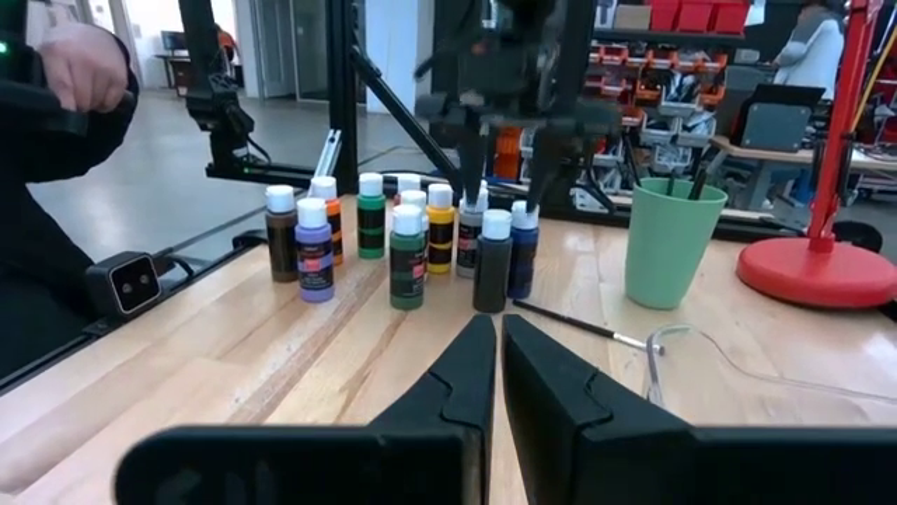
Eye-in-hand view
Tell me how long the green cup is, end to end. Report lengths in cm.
13.7
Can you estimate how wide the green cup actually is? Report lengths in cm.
7.2
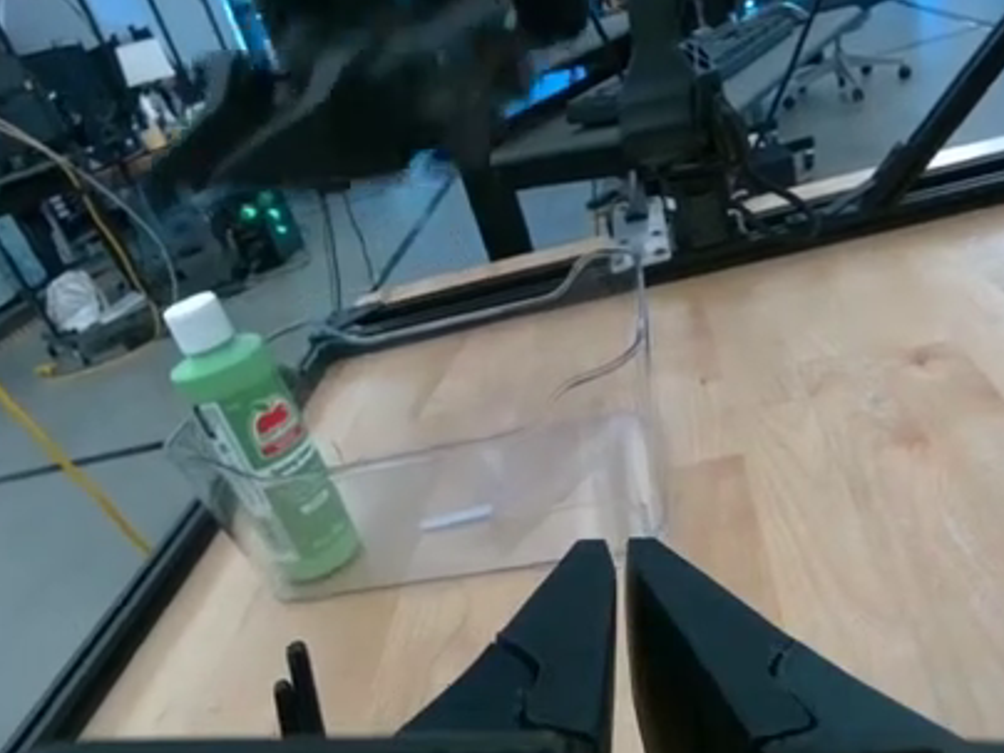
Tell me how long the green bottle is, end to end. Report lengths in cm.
15.8
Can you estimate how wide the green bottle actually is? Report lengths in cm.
4.7
